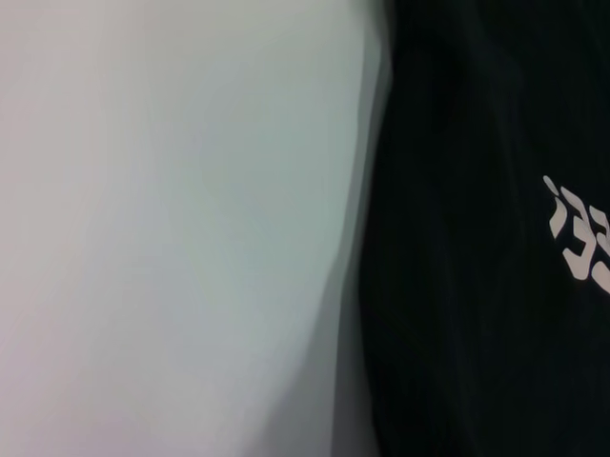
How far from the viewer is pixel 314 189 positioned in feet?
0.65

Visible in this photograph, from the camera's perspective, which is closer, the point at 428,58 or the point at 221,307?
the point at 221,307

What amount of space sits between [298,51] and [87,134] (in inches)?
3.46

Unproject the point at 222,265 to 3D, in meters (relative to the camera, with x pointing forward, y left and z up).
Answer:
(0.166, 0.022, -0.010)

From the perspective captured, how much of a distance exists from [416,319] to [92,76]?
0.13m

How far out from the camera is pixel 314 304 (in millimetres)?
189

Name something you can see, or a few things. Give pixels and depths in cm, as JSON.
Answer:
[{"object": "table", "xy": [172, 239], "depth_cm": 15.6}]

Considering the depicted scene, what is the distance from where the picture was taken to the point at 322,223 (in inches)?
7.79

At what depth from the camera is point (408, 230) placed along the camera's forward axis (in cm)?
21.5

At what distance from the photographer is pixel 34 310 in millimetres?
129

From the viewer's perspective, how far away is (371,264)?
0.21 meters

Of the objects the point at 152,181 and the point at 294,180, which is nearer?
the point at 152,181

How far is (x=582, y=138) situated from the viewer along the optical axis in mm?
364

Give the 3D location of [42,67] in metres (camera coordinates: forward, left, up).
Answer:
(0.139, 0.061, 0.039)

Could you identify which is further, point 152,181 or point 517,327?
point 517,327

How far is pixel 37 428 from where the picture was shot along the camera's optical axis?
0.13 meters

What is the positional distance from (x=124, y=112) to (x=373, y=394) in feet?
0.41

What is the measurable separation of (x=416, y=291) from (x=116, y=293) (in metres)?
0.11
